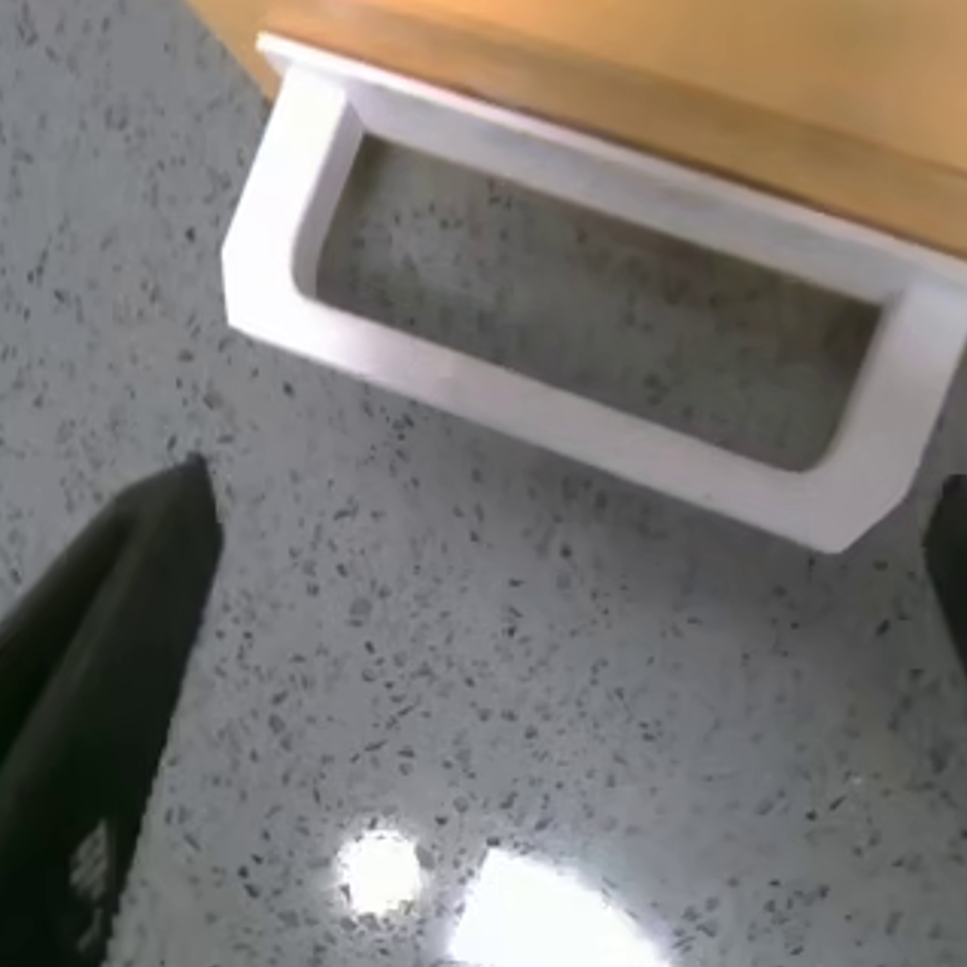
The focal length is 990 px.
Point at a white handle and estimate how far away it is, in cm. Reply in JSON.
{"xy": [345, 98], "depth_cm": 20.2}
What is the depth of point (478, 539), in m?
0.240
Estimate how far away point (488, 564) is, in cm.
24.0
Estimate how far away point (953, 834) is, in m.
0.224
